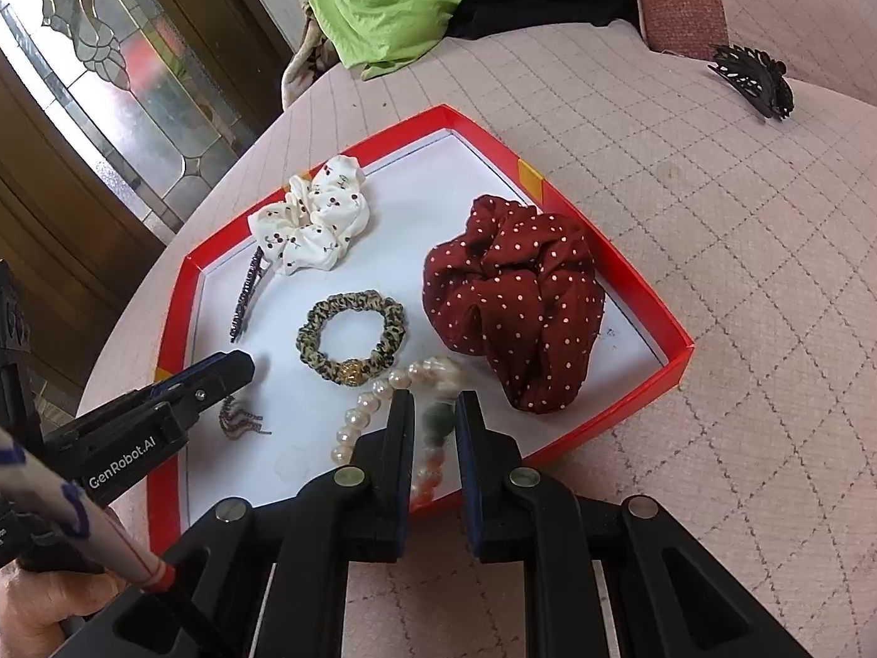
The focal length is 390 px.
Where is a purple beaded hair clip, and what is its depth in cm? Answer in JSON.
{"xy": [247, 295], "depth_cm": 23.9}
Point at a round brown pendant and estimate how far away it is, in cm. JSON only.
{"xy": [241, 421], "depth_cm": 19.1}
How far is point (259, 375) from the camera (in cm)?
20.6
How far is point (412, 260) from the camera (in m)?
0.22
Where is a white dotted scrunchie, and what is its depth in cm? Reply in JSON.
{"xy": [312, 223], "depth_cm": 23.7}
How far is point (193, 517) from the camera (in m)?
0.16
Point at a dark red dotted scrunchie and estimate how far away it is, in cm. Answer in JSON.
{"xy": [516, 302], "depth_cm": 13.7}
